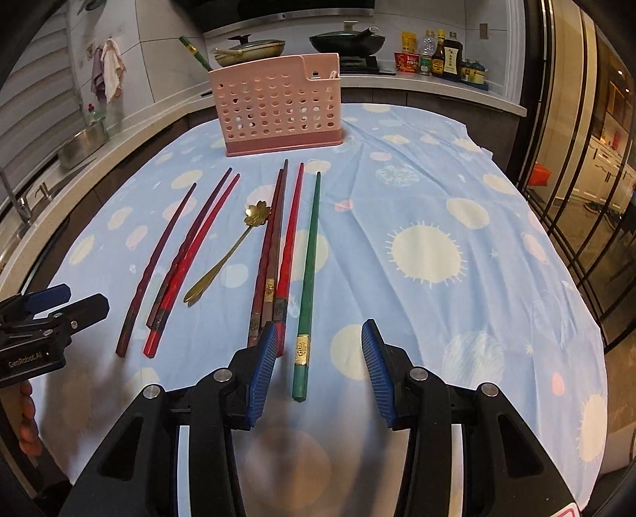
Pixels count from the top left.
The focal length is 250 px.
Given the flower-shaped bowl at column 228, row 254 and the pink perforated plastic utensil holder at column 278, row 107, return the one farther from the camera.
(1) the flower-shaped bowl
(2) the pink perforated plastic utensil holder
(2) the pink perforated plastic utensil holder
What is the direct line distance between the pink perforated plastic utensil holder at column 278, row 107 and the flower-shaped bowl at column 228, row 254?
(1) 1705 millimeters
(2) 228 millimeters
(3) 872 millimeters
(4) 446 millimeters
(2) 228 millimeters
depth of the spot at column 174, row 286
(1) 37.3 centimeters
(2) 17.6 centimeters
(2) 17.6 centimeters
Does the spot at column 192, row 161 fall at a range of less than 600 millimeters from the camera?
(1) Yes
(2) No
(1) Yes
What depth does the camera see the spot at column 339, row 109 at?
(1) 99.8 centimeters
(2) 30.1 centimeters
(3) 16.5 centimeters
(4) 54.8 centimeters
(2) 30.1 centimeters
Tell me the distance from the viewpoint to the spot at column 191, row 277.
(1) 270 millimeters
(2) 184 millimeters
(2) 184 millimeters
